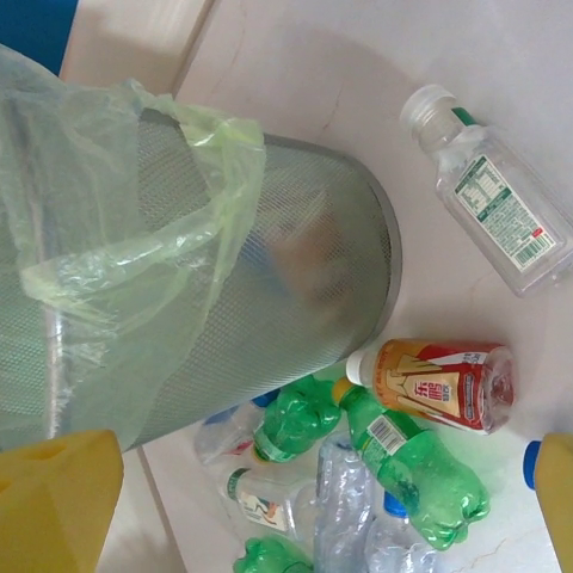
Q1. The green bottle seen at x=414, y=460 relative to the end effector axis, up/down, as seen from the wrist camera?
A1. Down by 20.6 cm

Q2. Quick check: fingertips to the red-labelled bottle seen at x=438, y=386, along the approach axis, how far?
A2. 19.2 cm

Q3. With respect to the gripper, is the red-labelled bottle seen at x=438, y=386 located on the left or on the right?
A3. Right

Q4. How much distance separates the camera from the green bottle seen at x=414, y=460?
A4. 35.7 cm

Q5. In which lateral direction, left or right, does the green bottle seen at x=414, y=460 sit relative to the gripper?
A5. Right

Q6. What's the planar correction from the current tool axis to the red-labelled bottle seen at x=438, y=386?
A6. Right by 7.7 cm, down by 13.6 cm

